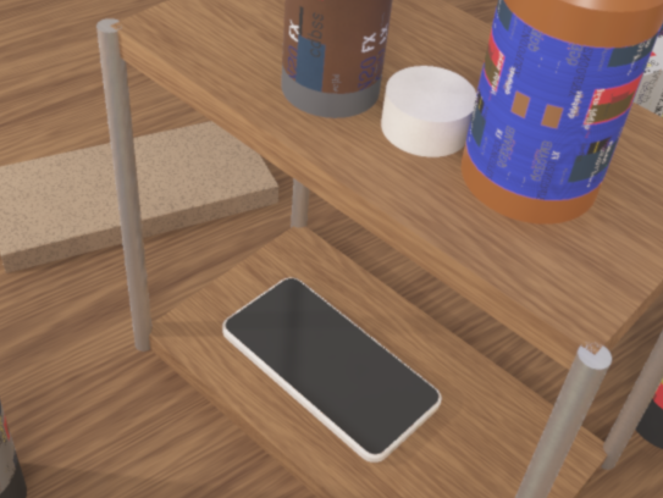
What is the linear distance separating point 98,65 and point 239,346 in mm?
396

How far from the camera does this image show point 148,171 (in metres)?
0.792

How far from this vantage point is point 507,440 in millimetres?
639

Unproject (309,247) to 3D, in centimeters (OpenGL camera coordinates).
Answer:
(-1.8, 0.2, -75.2)

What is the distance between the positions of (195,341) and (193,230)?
131mm

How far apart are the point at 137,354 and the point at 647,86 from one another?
41.4 cm

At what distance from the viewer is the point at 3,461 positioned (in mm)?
551

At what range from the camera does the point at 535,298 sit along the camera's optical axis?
0.383 meters

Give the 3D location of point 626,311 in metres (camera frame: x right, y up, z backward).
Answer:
(0.123, -0.026, -0.381)

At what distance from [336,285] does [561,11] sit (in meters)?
0.413

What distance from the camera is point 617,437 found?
2.038 feet

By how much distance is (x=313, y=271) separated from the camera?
734 millimetres

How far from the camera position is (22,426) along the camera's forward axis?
64.0 centimetres

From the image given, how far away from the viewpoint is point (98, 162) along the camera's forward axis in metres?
0.795

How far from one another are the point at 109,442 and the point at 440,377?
235 mm

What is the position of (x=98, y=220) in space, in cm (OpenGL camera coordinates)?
(-18.7, 2.3, -74.8)

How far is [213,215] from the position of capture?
0.784 meters
